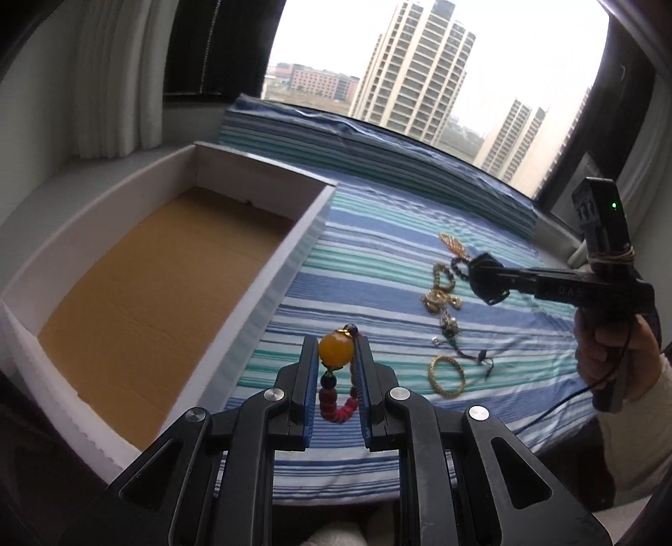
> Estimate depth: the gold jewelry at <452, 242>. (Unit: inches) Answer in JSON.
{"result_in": 23.7}
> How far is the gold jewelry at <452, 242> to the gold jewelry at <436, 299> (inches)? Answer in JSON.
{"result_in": 9.3}
